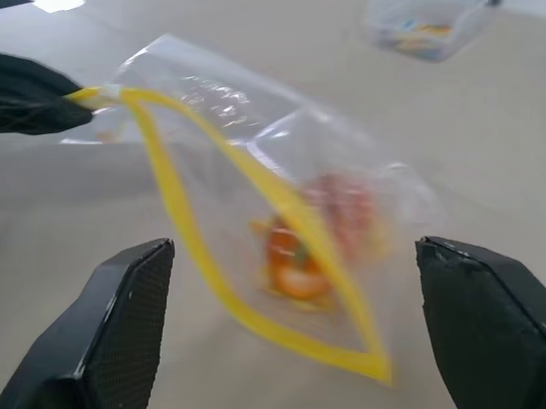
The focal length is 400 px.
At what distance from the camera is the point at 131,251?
0.085 meters

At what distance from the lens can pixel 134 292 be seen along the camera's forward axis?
2.82 inches

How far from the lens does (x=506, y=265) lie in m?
0.073

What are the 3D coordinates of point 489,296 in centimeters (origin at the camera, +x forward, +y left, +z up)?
(7.0, -3.8, -1.6)

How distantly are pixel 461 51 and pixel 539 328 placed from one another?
0.432 meters

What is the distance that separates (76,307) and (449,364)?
73 millimetres

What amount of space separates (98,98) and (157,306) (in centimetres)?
13.3

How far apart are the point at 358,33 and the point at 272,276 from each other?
373 mm

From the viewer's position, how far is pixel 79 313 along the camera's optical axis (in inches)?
2.46

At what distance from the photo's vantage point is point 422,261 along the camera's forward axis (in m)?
0.098

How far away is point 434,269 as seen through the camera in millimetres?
91

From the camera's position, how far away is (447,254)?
86 millimetres

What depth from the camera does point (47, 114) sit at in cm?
18.0

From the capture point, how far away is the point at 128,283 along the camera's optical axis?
7.0 cm

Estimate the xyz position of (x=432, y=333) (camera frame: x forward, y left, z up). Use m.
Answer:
(0.090, -0.036, -0.029)

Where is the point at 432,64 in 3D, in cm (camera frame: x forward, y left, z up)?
(40.0, -15.9, 14.1)

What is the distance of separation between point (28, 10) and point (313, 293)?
61.3 cm
